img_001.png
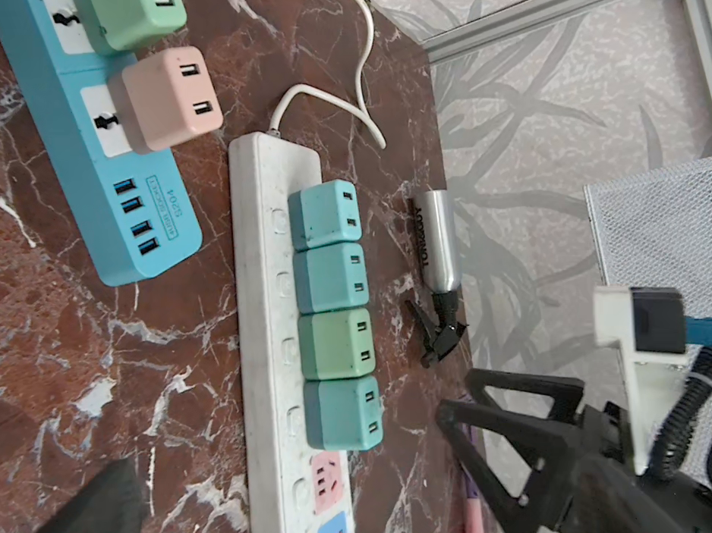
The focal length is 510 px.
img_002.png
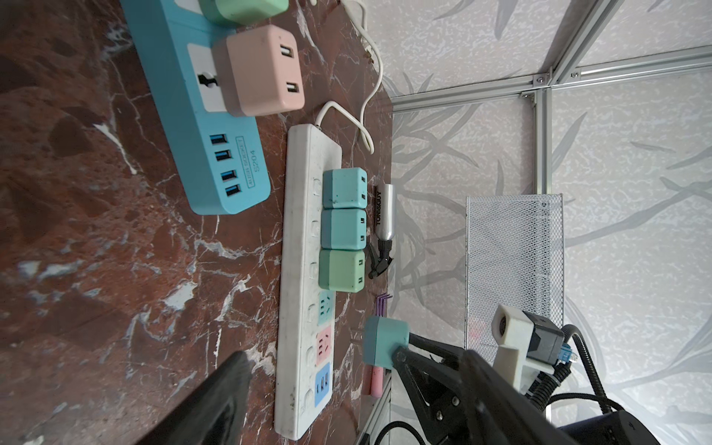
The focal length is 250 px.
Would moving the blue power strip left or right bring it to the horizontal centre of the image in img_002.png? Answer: right
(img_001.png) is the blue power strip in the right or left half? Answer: left
